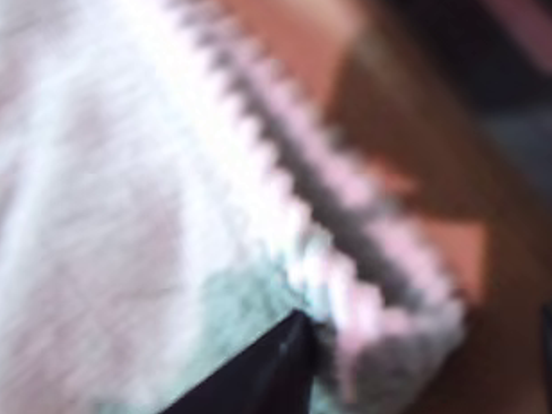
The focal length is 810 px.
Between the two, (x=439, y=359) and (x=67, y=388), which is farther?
(x=67, y=388)

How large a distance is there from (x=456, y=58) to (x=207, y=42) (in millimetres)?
50

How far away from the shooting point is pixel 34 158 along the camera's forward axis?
0.185 metres

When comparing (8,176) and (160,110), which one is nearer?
(160,110)

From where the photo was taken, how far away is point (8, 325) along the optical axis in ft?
0.622

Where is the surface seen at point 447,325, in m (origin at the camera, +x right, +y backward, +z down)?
(0.029, -0.137, 0.020)

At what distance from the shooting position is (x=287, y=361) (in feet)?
0.377

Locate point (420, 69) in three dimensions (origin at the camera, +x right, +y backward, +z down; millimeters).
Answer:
(26, -145, -25)

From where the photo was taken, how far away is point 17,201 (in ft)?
0.615

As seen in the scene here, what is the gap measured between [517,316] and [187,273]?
0.214 ft

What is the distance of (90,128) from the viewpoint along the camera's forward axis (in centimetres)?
17.8

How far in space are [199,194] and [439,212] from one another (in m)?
0.048

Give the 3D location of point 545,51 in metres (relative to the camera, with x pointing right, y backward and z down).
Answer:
(0.046, -0.132, -0.026)

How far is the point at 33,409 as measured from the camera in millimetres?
187

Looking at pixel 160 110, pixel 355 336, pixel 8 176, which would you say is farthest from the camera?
pixel 8 176

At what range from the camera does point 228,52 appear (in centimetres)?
16.1

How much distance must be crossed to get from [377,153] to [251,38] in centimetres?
3.6

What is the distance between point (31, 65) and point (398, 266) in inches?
3.74

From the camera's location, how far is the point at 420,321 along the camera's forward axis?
5.29 inches

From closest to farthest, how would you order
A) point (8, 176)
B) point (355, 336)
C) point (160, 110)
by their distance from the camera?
point (355, 336)
point (160, 110)
point (8, 176)

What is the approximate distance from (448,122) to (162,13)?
62 millimetres

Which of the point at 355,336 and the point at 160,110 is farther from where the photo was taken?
the point at 160,110

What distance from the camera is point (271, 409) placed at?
0.109 m
